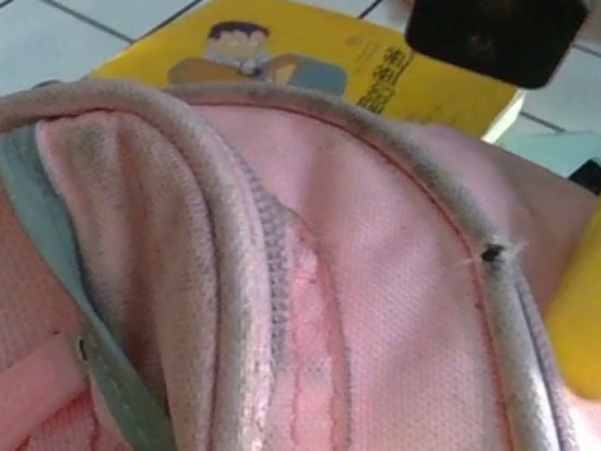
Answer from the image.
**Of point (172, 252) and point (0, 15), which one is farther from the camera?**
Point (0, 15).

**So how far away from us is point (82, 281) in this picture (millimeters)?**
107 millimeters.

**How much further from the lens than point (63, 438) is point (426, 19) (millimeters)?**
102 millimeters.

